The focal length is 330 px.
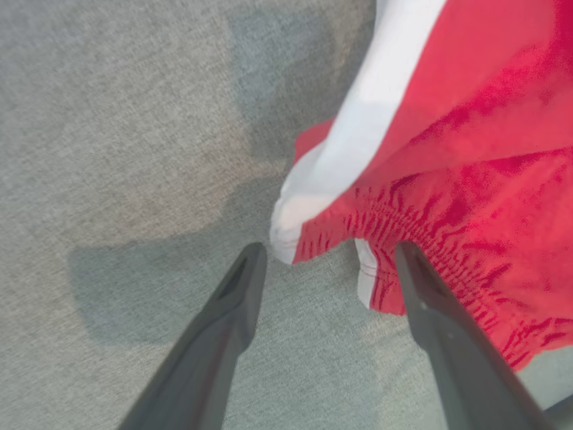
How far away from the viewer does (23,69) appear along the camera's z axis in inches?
4.87

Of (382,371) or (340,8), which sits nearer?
(340,8)

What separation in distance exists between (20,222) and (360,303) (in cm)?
14.2

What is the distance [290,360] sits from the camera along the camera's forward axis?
6.37 inches

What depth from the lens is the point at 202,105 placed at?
13.0 centimetres

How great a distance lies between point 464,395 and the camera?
0.183 ft

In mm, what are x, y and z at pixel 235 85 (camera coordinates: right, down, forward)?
(-19, -49, 129)

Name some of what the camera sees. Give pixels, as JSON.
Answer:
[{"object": "gathered red waistband", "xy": [445, 266]}]

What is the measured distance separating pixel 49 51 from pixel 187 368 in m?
0.119

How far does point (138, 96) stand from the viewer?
128 mm

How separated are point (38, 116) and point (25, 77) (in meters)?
0.013

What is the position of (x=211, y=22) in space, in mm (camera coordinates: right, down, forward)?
(-26, -69, 124)

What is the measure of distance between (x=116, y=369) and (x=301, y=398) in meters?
0.088

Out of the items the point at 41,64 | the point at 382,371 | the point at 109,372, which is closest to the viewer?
the point at 41,64

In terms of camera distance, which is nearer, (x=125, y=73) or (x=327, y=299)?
(x=125, y=73)

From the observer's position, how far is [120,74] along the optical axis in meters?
0.126

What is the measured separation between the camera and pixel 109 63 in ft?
0.411

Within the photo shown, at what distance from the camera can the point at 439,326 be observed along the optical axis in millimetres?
69
